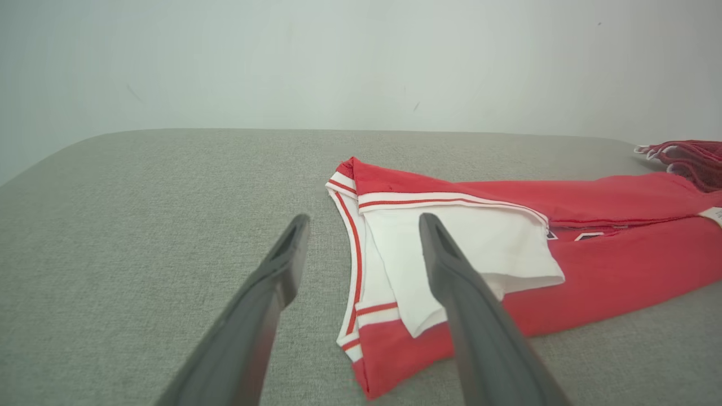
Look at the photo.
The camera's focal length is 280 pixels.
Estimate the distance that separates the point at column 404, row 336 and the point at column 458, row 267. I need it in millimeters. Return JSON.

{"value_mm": 105}

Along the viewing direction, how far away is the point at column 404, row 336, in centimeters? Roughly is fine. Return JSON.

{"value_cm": 17}

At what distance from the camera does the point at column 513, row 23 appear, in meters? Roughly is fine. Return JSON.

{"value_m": 0.53}

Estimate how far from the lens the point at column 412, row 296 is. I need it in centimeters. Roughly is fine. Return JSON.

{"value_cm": 18}

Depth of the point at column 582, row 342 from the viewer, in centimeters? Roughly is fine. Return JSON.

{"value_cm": 18}

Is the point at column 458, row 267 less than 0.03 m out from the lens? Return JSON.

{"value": false}

